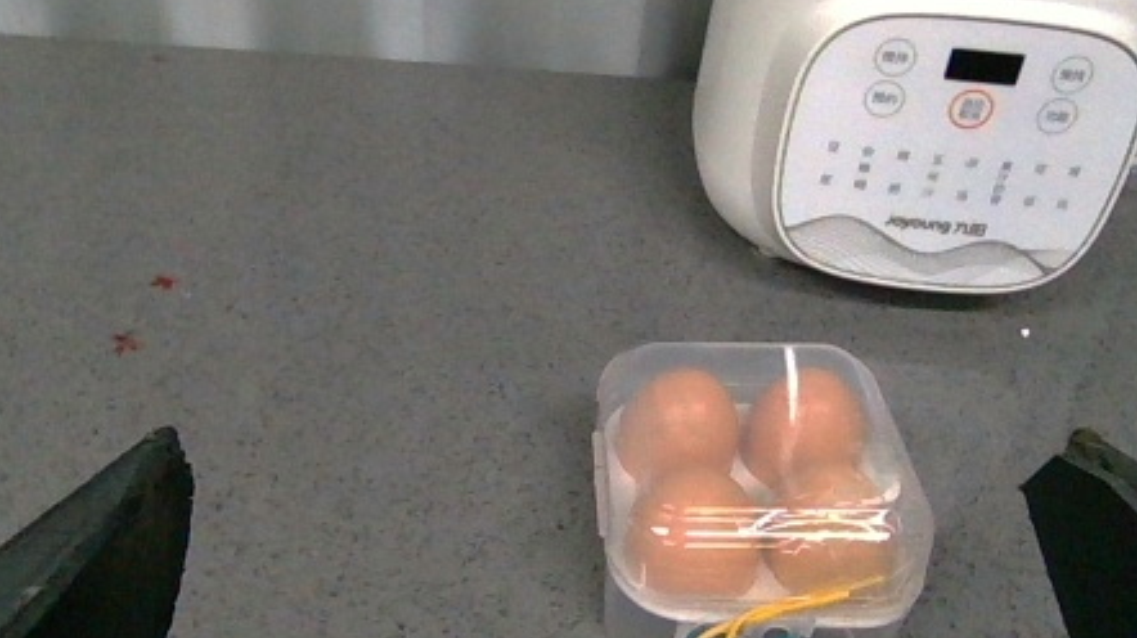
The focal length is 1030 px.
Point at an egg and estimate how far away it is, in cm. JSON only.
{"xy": [690, 544], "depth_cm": 30.6}
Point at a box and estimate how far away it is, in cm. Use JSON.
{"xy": [760, 487], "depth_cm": 34.2}
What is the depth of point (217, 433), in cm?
40.5
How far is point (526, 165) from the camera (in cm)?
62.2
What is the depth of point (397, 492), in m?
0.383
